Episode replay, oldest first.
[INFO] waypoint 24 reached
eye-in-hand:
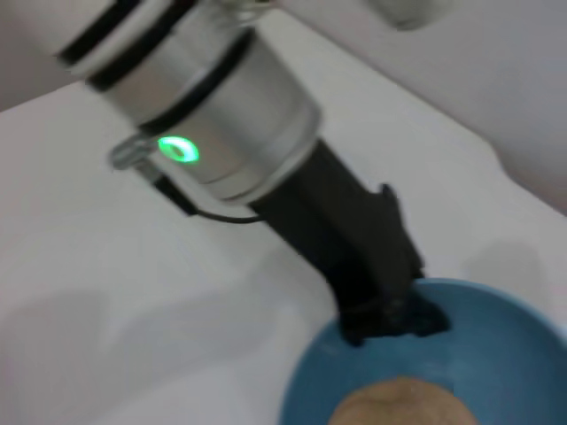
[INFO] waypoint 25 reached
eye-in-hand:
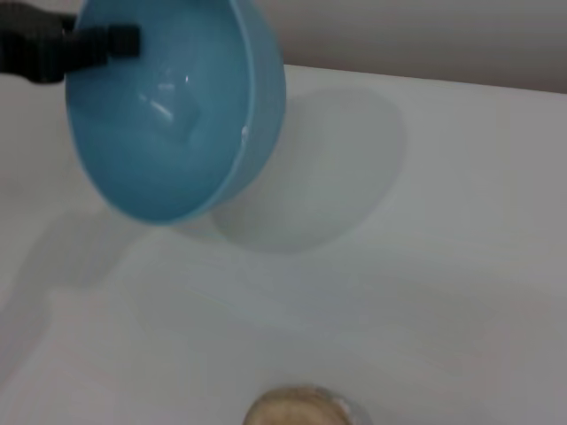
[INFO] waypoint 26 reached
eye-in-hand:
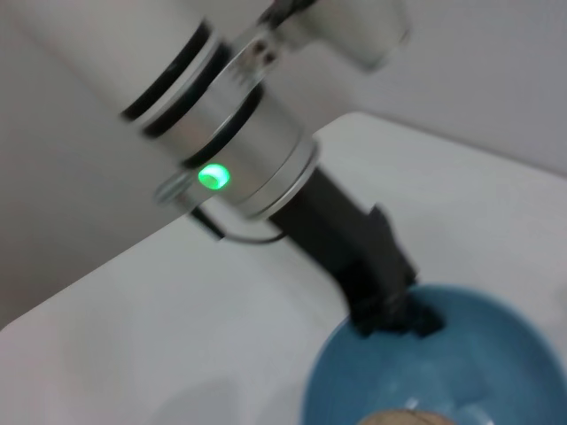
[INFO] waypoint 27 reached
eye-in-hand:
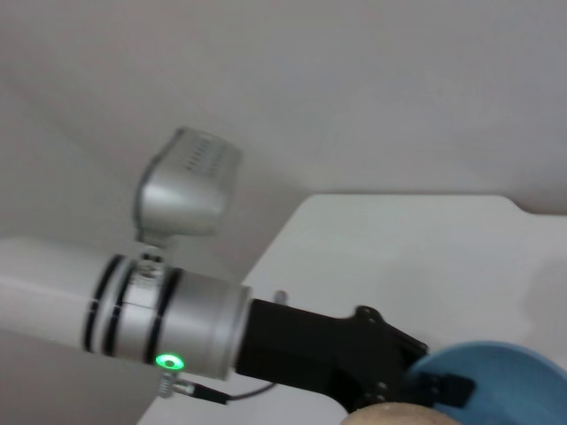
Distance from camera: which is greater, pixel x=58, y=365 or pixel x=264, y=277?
pixel x=58, y=365
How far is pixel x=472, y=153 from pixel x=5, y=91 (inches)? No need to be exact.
37
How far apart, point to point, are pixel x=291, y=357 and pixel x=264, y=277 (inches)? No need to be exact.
19
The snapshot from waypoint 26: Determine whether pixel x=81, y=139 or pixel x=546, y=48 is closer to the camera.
pixel x=546, y=48
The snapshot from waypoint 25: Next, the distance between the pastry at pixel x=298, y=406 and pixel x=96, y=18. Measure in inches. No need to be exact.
9
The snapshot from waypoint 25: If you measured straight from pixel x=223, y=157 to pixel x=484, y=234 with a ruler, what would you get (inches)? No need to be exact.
7
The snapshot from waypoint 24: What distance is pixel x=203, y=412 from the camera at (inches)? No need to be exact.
14
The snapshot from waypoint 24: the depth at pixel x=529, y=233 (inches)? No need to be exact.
18
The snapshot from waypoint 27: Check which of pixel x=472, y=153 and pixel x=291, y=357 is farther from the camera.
pixel x=472, y=153
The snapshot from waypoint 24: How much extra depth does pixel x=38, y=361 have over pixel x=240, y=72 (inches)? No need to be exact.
8
